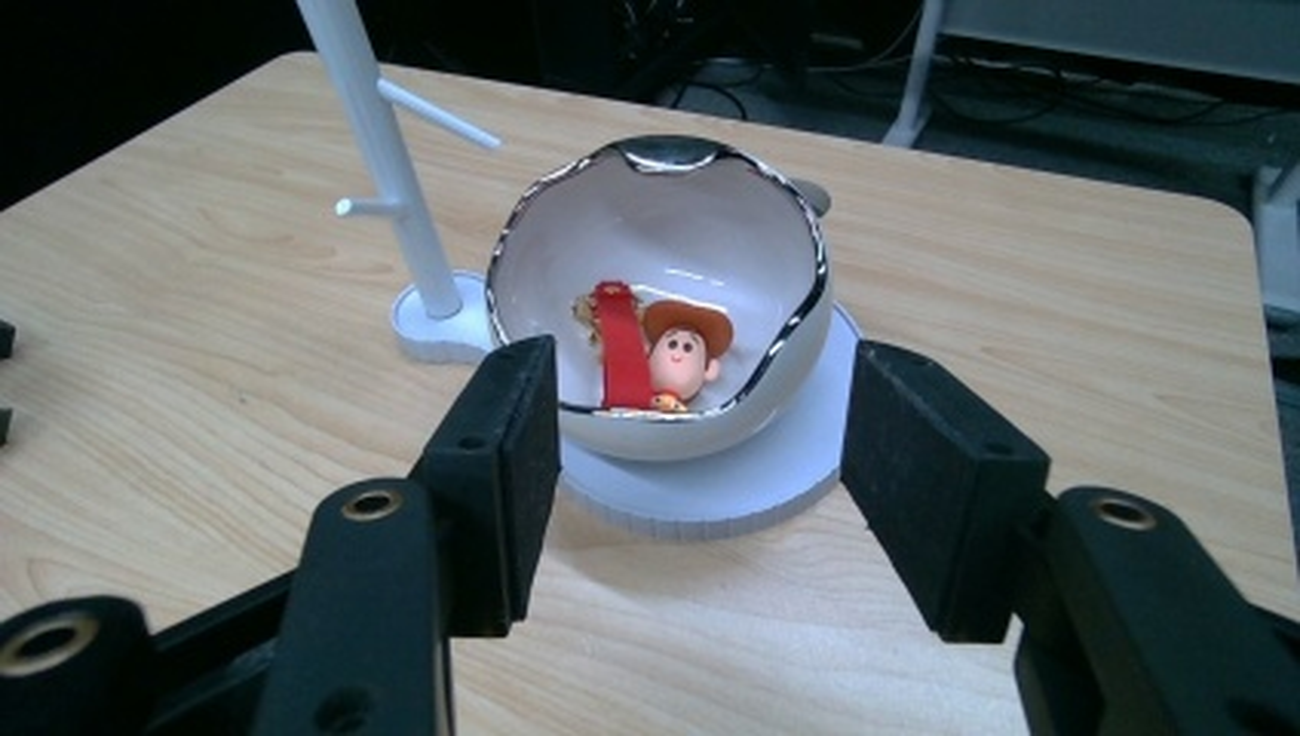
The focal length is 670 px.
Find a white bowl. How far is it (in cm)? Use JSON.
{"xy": [666, 216], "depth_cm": 31.7}
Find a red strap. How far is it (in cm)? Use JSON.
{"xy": [630, 391], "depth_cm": 24.6}
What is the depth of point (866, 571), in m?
0.26
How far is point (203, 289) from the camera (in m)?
0.42
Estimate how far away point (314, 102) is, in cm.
58.0
